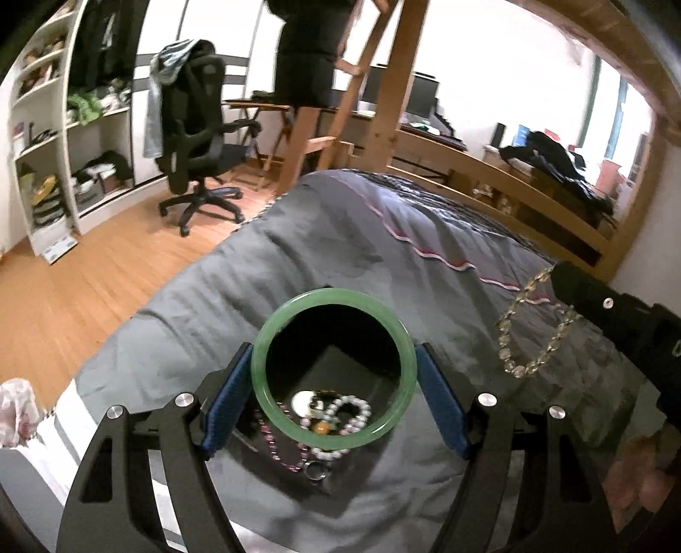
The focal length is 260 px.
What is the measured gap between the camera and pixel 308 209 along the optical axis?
0.335 metres

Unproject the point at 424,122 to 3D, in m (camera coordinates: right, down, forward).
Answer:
(0.629, -1.173, 1.586)

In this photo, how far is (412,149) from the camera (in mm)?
794

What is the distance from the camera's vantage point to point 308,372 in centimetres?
27.1

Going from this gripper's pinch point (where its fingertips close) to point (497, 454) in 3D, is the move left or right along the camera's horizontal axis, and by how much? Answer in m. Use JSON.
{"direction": "right", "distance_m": 0.041}

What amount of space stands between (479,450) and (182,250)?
1.436 metres

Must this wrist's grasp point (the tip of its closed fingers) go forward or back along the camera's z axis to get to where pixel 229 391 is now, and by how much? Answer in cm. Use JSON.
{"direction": "back", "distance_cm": 5.2}

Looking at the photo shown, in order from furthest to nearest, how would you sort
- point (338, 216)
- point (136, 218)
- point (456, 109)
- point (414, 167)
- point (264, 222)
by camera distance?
point (414, 167)
point (456, 109)
point (136, 218)
point (338, 216)
point (264, 222)

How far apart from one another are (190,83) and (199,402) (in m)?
1.366

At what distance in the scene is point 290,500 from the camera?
168 mm

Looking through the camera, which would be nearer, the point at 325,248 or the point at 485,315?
the point at 325,248

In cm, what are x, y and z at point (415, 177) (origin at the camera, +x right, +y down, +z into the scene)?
(27.2, -37.6, 85.2)

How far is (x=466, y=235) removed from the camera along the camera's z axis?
567mm

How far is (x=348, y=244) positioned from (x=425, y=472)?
298 millimetres

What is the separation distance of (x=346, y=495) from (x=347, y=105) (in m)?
0.965

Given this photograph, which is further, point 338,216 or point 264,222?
point 338,216

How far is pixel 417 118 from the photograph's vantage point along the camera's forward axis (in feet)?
5.136

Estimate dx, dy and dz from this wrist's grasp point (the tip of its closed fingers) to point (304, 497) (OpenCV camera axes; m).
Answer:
(-0.030, 0.155, 0.044)

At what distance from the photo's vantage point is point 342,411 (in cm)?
24.8

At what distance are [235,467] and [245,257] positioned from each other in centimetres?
22.2

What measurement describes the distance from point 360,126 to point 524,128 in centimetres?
122.8

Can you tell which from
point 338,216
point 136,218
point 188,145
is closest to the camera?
point 338,216

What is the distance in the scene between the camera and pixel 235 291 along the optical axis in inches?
10.49

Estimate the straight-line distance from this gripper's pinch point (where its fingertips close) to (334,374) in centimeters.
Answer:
16.3

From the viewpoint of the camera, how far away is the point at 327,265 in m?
0.333

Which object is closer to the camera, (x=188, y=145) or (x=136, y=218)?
(x=188, y=145)

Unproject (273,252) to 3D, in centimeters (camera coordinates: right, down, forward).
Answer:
(-7.5, -3.5, 29.9)
